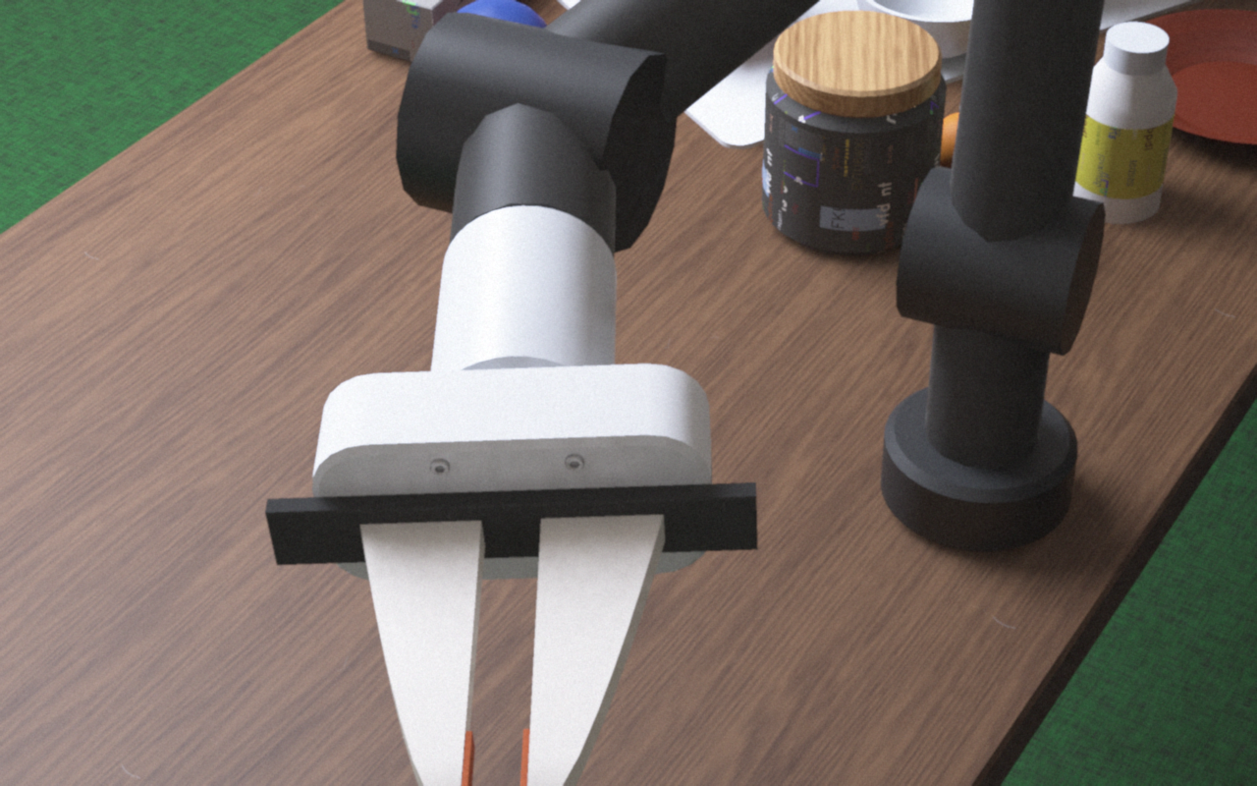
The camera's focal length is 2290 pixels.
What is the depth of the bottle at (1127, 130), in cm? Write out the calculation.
Physical span: about 10.2 cm
Edge pixels: (1113, 222), (1145, 23)
Apparent span = sqrt((1145 - 1113)^2 + (222 - 23)^2) = 202 px
Distance from the camera = focal length * physical span / apparent span = 2290 * 10.2 / 202 = 115.6 cm
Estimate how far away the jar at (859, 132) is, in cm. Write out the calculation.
Physical span: about 8.6 cm
Edge pixels: (764, 124), (941, 140)
Apparent span = sqrt((941 - 764)^2 + (140 - 124)^2) = 178 px
Distance from the camera = focal length * physical span / apparent span = 2290 * 8.6 / 178 = 110.6 cm
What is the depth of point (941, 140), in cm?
113.4
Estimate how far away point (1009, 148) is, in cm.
87.4
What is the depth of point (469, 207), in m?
0.661
